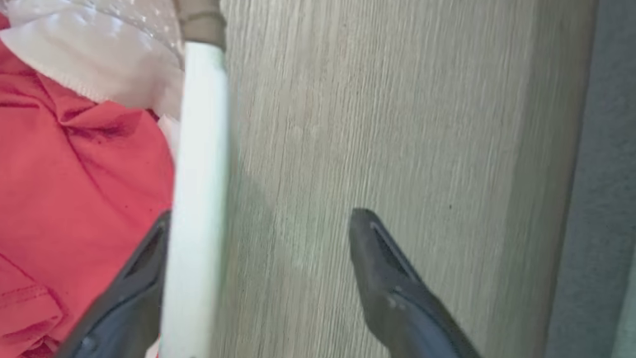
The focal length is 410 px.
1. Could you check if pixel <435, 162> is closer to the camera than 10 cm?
no
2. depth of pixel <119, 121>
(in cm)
20
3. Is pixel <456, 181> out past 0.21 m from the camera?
yes
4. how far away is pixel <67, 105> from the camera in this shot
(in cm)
19
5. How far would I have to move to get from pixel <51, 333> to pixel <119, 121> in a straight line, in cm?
11
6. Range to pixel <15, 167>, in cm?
17
